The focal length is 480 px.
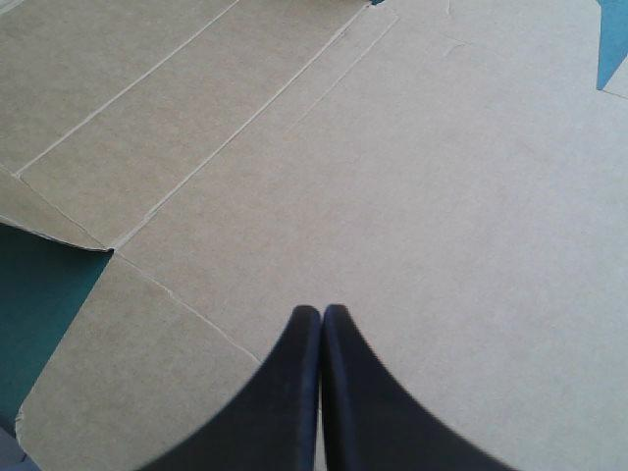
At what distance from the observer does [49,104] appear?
1.144 feet

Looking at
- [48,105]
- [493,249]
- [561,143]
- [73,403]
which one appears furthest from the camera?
[48,105]

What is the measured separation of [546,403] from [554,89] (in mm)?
209

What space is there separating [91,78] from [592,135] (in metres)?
0.347

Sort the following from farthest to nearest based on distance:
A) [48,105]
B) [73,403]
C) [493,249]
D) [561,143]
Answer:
1. [48,105]
2. [561,143]
3. [493,249]
4. [73,403]

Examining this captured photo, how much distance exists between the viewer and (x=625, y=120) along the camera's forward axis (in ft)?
1.034

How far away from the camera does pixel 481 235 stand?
10.88 inches

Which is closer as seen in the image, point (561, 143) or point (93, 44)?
point (561, 143)

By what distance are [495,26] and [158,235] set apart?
0.288 m

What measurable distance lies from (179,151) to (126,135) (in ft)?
0.134

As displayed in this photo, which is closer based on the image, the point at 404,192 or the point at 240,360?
the point at 240,360

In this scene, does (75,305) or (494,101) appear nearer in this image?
(75,305)

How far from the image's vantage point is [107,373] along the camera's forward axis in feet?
0.807

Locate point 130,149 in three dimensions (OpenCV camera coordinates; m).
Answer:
(-0.121, -0.042, 0.323)

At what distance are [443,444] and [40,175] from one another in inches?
12.61

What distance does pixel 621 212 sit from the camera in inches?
11.02

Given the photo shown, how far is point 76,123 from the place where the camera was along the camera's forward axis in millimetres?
337

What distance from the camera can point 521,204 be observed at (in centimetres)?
28.6

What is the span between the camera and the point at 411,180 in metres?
0.298

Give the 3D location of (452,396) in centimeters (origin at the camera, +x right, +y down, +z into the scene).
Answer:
(6.6, 8.7, 23.2)

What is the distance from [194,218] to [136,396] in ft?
0.337

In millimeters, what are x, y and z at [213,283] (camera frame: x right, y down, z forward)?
(-55, 39, 269)

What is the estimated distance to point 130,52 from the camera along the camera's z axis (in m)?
0.374
